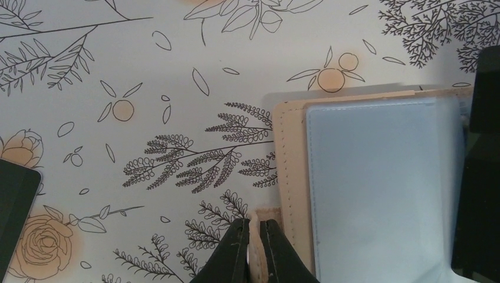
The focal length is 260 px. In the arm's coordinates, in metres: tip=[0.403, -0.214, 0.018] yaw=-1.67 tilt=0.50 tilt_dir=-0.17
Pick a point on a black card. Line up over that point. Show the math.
Black card: pixel (19, 178)
Spot straight below the gripper: (255, 227)
Error right in the image ≈ -0.098 m
Error up in the image ≈ 0.021 m
Image right, in the arm's axes = (cos(yaw), sin(yaw)) = (cos(-1.67), sin(-1.67)) = (-0.099, -0.995)
Image up, in the arm's axes = (-sin(yaw), cos(yaw)) = (0.995, -0.099)
Move = error right × image right + error up × image up = -0.098 × (-0.099, -0.995) + 0.021 × (0.995, -0.099) = (0.031, 0.095) m
Target = tip + move = (0.403, -0.214) + (0.031, 0.095) = (0.434, -0.119) m
Distance to move = √(0.031² + 0.095²) = 0.100 m
Lined up to begin with (within 0.02 m)? 0.100 ≥ 0.02, so no
